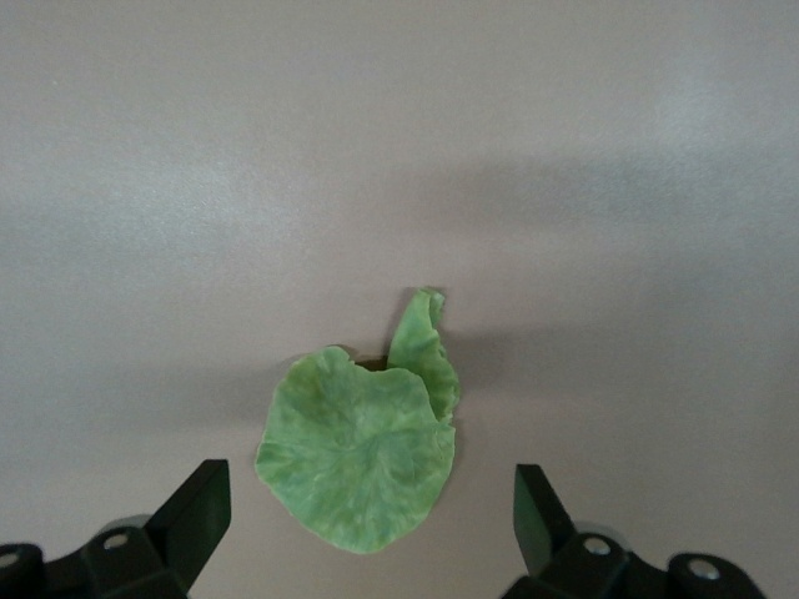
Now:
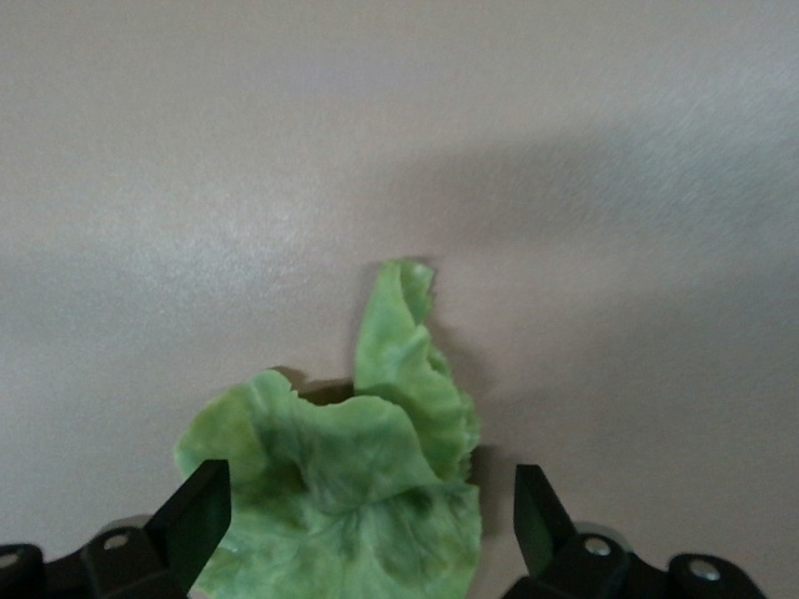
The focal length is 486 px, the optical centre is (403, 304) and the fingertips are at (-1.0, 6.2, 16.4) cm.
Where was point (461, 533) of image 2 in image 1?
[441, 455]
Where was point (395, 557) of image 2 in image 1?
[398, 467]
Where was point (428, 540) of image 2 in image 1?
[421, 458]
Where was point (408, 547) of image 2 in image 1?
[407, 462]
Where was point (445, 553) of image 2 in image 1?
[430, 466]
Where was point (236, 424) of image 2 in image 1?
[311, 378]
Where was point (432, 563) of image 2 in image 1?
[422, 472]
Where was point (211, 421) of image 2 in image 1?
[297, 374]
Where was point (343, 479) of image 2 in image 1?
[377, 416]
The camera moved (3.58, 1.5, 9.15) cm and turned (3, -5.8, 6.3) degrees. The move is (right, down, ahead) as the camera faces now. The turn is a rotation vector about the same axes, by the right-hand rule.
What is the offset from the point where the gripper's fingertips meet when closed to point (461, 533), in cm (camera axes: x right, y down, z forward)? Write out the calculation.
Match in image 1: (441, 455)
Lens distortion: small
Corrected for the turn = (441, 455) rotated by (-3, 5.8, -6.3) degrees = (511, 478)
Shift in y = 478 - 533 = -55 px
Pixels from centre = 478 - 304 = 174 px
Depth = (focal length * move down - pixels from centre * move ahead) / shift = (486 * 1.5 - 174 * 9.15) / (-55) = (729 - 1592.1) / (-55) = -863.1 / (-55) = 15.7 cm
Right of the camera = (x - centre x) * depth / focal length = (461 - 403) * 15.7 / 486 = 1.9 cm
Down from the camera = (y - centre y) * depth / focal length = (533 - 304) * 15.7 / 486 = 7.4 cm
Offset = (right, down, depth) - fingertips = (1.9, 7.4, 15.7) - (-1.0, 6.2, 16.4) = (2.9, 1.2, -0.7) cm
If I closed now, would that point be between the fingertips? maybe
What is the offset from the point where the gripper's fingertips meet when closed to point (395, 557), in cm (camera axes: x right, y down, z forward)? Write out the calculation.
Match in image 1: (398, 467)
Lens distortion: small
Corrected for the turn = (398, 467) rotated by (-3, 5.8, -6.3) degrees = (467, 494)
Shift in x = 467 - 395 = 72 px
Pixels from centre = 467 - 403 = 64 px
Depth = (focal length * move right - pixels from centre * move ahead) / shift = (486 * 3.58 - 64 * 9.15) / 72 = (1739.88 - 585.6) / 72 = 1154.28 / 72 = 16.0 cm
Right of the camera = (x - centre x) * depth / focal length = (395 - 403) * 16.0 / 486 = -0.3 cm
Down from the camera = (y - centre y) * depth / focal length = (557 - 304) * 16.0 / 486 = 8.3 cm
Offset = (right, down, depth) - fingertips = (-0.3, 8.3, 16.0) - (-1.0, 6.2, 16.4) = (0.7, 2.1, -0.4) cm
If I closed now, would that point be between the fingertips? no
